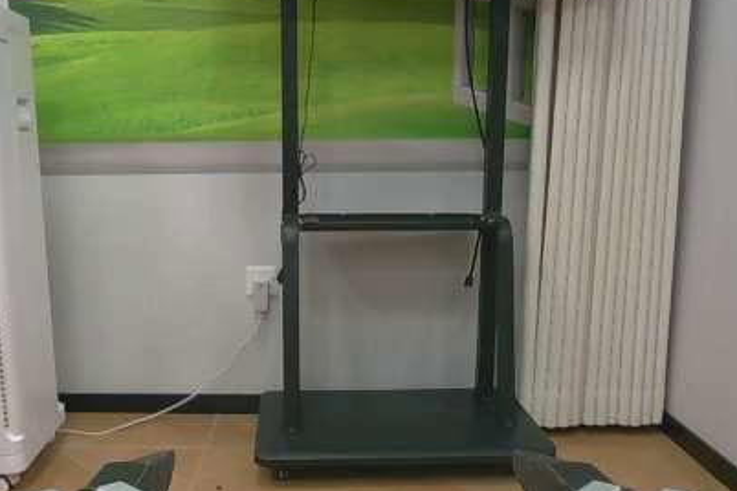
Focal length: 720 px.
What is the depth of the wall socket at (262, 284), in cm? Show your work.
Real size ≈ 13.9 cm
Opposite edges: (262, 266), (262, 316)
Size in pixels = 316 − 266 = 50 px
Distance from the camera = focal length × real size ÷ size in pixels = 720 × 13.9 ÷ 50 = 200.2 cm
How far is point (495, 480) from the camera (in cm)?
170.3
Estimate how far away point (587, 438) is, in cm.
192.3
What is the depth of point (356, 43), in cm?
187.2
